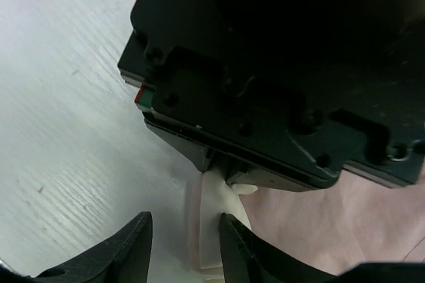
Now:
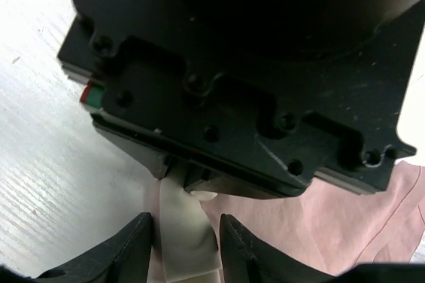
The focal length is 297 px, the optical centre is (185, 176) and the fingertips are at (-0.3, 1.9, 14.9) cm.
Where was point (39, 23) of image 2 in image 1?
[95, 40]
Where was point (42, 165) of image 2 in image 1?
[93, 166]
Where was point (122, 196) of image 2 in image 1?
[165, 191]
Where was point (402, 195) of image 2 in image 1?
out of view
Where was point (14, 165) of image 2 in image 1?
[70, 165]
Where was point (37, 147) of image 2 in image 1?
[90, 149]
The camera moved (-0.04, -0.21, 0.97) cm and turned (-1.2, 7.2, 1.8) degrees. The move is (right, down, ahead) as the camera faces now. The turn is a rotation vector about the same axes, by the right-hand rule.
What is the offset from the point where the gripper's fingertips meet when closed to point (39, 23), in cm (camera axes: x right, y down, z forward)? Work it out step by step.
Same point in image 1: (95, 40)
Lens distortion: small
Corrected for the turn = (95, 40) rotated by (1.2, -7.2, -1.8) degrees = (47, 29)
Disparity in x = 47 − 39 = 8 px, too small to triangulate
Depth by eye ≈ 14.3 cm
Right of the camera ≈ -7.1 cm
Down from the camera ≈ -7.5 cm
Offset = (right, down, depth) − fingertips = (-7.1, -7.5, 14.3) − (-0.3, 1.9, 14.9) = (-6.8, -9.4, -0.6) cm
Would closing now pinch that exact spot? no
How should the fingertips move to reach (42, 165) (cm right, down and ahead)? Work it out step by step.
Same point in image 1: (93, 166)
Lens distortion: small
Corrected for the turn = (93, 166) rotated by (1.2, -7.2, -1.8) degrees = (50, 163)
Disparity in x = 50 − 42 = 8 px, too small to triangulate
Depth by eye ≈ 14.7 cm
Right of the camera = (x − centre x) × depth ÷ focal length = (42 − 185) × 14.7 ÷ 297 = -7.1 cm
Down from the camera = (y − centre y) × depth ÷ focal length = (165 − 176) × 14.7 ÷ 297 = -0.5 cm
Offset = (right, down, depth) − fingertips = (-7.1, -0.5, 14.7) − (-0.3, 1.9, 14.9) = (-6.8, -2.4, -0.2) cm
Would closing now pinch that exact spot? no
